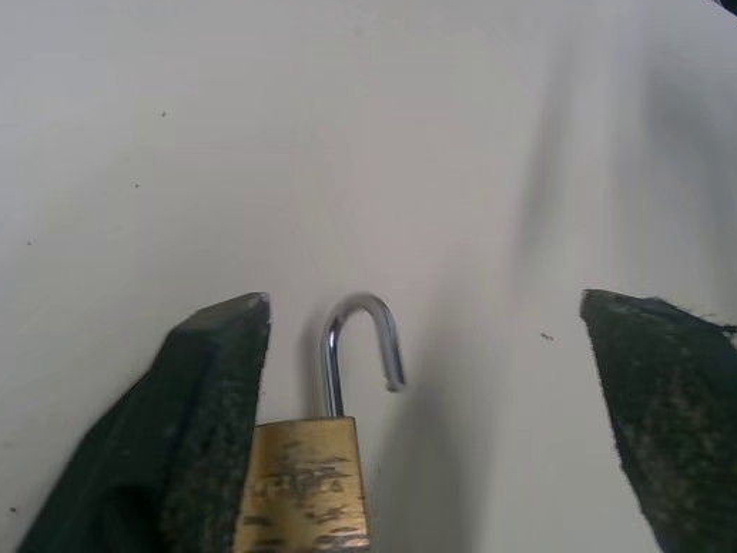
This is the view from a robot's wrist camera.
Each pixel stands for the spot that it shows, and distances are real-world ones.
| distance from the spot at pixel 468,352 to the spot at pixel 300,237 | 50 mm |
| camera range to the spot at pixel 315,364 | 122 mm |
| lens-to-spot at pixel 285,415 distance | 113 mm |
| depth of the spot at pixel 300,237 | 138 mm |
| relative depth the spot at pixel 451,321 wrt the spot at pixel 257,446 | 43 mm |
